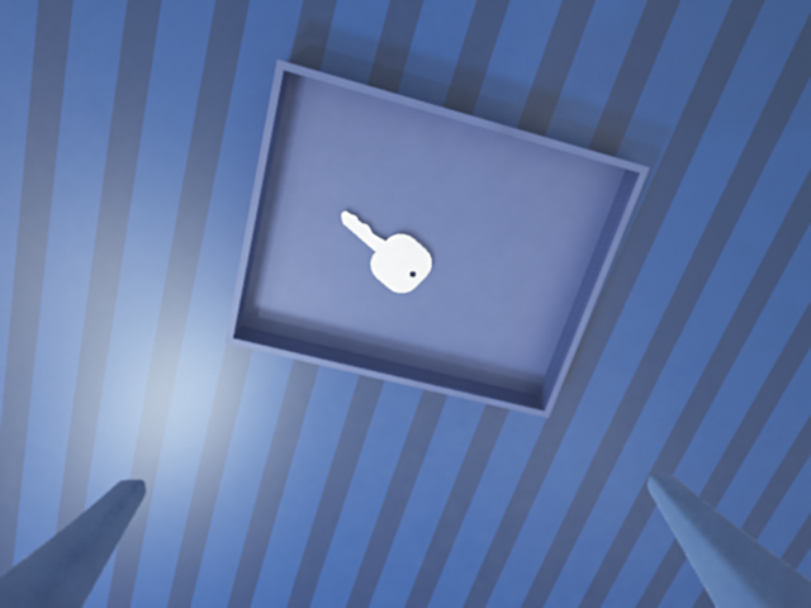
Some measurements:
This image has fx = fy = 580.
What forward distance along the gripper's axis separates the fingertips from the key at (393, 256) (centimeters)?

16.4

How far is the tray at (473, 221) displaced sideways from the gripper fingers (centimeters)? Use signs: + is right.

3.6

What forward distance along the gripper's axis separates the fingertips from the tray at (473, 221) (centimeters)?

16.7

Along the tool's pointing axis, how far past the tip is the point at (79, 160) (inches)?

6.6

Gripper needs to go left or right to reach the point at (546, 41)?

right

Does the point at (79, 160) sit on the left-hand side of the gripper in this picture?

Yes.

